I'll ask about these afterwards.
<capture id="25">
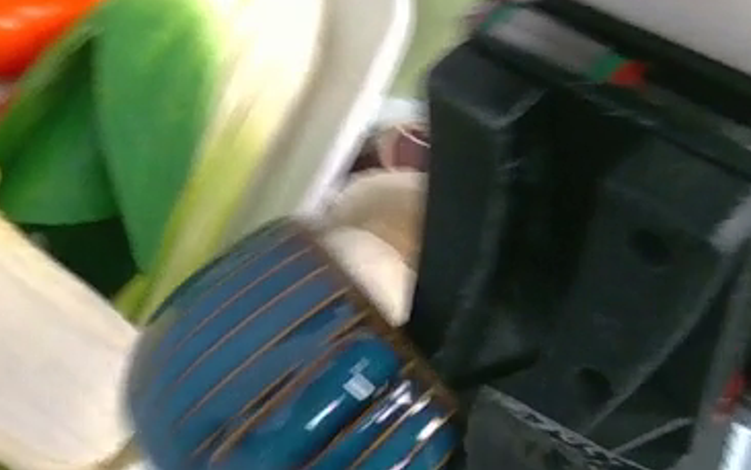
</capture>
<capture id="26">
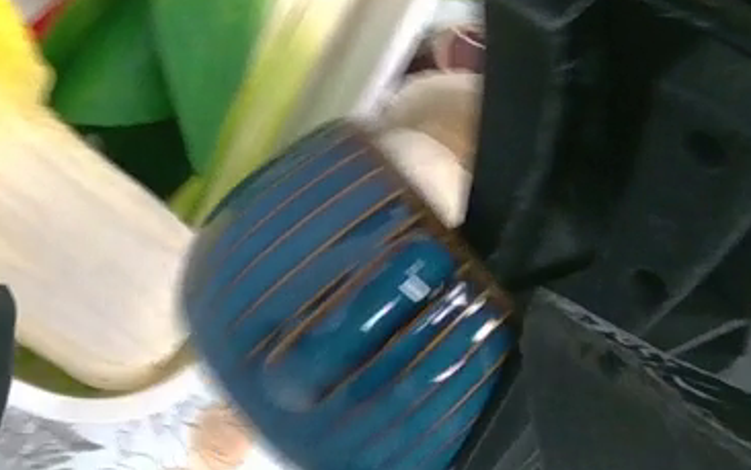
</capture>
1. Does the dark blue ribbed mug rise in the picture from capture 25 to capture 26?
Yes
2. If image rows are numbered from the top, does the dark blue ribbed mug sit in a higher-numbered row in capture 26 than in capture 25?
No
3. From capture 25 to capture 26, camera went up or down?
Down
